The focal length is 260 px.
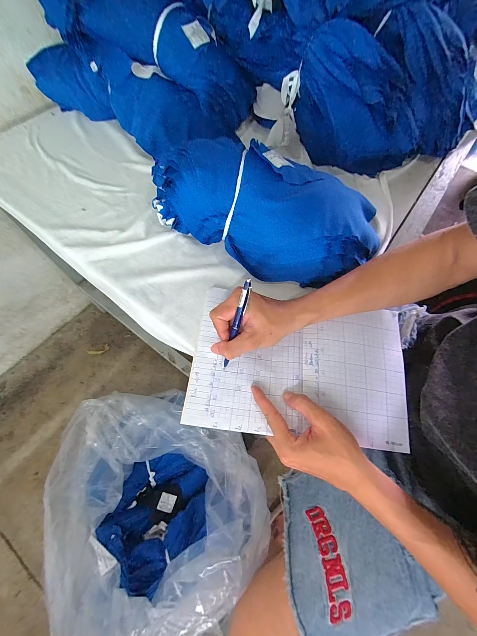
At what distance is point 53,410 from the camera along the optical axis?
97.2 centimetres

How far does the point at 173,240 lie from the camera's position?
469 mm

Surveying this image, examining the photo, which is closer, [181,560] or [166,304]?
[166,304]

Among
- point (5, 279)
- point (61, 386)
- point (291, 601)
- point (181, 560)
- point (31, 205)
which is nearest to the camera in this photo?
point (291, 601)

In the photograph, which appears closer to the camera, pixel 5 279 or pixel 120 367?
pixel 5 279

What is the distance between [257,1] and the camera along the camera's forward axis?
0.488m

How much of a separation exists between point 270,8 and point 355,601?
98.0 centimetres

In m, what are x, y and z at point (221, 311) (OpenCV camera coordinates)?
(-0.022, -0.008, 0.326)

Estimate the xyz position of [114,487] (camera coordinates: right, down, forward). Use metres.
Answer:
(-0.300, 0.411, 0.625)

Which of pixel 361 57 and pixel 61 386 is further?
pixel 61 386

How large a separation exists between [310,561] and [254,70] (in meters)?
0.878

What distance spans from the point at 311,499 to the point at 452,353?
31.7cm

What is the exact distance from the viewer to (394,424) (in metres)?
0.354

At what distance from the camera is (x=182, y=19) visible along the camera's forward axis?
481mm

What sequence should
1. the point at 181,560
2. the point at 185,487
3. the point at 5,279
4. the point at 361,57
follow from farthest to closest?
the point at 5,279, the point at 185,487, the point at 181,560, the point at 361,57

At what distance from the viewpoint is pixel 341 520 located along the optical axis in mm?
382

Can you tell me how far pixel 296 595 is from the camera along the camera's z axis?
36.6cm

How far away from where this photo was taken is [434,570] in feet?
0.855

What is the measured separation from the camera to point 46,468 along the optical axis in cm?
88.8

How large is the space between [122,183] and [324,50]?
44.0 cm

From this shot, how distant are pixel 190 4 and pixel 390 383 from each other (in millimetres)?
769

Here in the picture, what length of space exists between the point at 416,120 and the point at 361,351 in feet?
1.509

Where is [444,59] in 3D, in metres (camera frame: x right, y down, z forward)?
(0.368, -0.463, 0.460)
